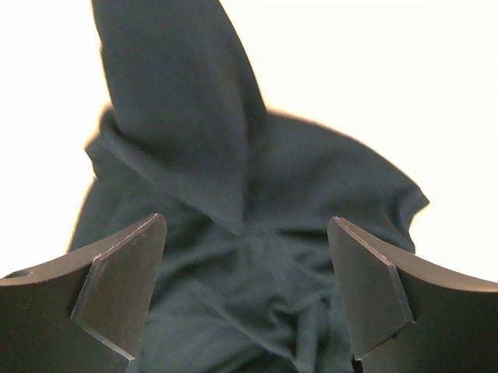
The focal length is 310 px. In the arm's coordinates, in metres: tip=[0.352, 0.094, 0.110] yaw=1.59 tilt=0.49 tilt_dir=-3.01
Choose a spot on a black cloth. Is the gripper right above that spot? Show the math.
Black cloth: at (210, 128)
Where the gripper would land: (254, 162)
Gap right in the image ~ -0.027 m
Gap up in the image ~ 0.033 m
Image right, in the arm's axes = (cos(yaw), sin(yaw)) = (cos(1.59), sin(1.59)) = (-0.019, 1.000)
Image up, in the arm's axes = (-sin(yaw), cos(yaw)) = (-1.000, -0.019)
Move = gap right * image right + gap up * image up = -0.027 * (-0.019, 1.000) + 0.033 * (-1.000, -0.019) = (-0.032, -0.028) m
Target = tip + move = (0.352, 0.094) + (-0.032, -0.028) = (0.320, 0.066) m
Length of the move = sqrt((-0.032)**2 + (-0.028)**2) = 0.043 m
Lined up (within 0.02 m)? 0.043 >= 0.02, so no
